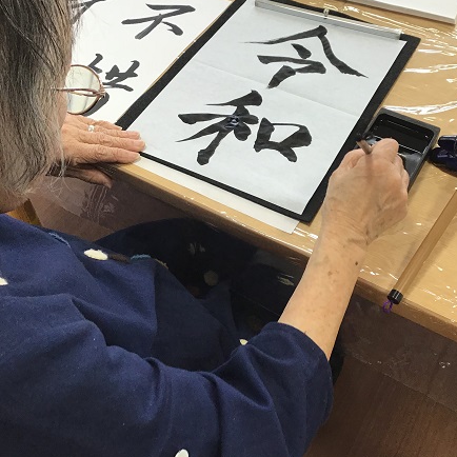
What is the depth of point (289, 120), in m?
0.800
